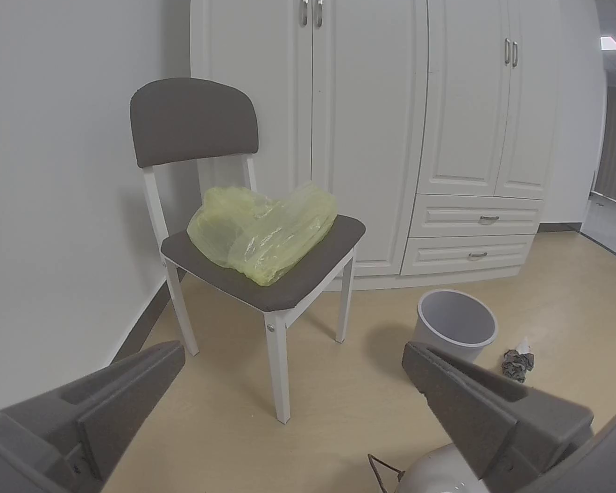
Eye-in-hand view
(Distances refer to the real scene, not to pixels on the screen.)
The estimated distance from the spot at pixel (231, 436) to the spot at pixel (479, 260) is 47.5 inches.
The camera sees the spot at pixel (421, 288) at a depth of 42.5 inches.
In camera coordinates, the spot at pixel (479, 260) has a depth of 40.7 inches.
The z-distance from the camera to the spot at pixel (256, 425) is 21.2 inches.
Measured point to point, the spot at pixel (256, 425) and the spot at pixel (265, 237) are 20.2 inches apart.
In this image, the depth of the spot at pixel (265, 237) is roughly 14.5 inches.
The vector from the spot at pixel (421, 288) to the spot at pixel (469, 75) has a length of 35.8 inches.
In camera coordinates, the spot at pixel (231, 436) has a depth of 19.9 inches.
